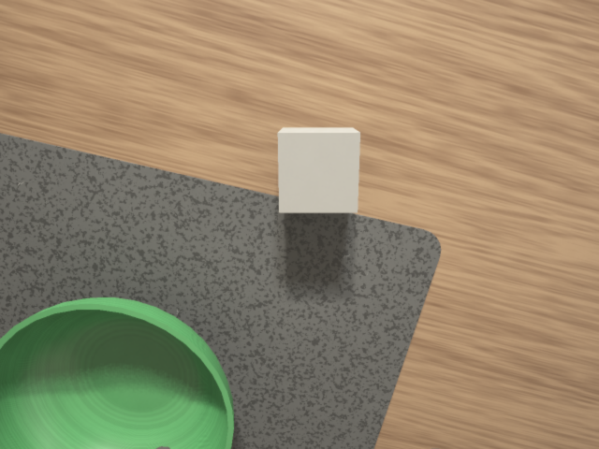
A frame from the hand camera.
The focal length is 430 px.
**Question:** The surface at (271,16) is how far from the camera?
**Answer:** 8.3 in.

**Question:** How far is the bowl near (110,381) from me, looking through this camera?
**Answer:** 10.4 in.

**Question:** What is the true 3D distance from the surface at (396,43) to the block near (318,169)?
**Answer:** 3.1 in.

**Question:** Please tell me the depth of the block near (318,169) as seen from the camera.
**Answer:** 7.6 in.

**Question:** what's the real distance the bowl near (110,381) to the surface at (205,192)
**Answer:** 5.4 in.

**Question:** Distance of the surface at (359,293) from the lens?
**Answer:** 9.8 in.

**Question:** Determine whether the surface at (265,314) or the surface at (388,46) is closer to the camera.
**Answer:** The surface at (388,46).

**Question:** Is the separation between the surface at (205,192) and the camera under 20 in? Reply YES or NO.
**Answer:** YES.

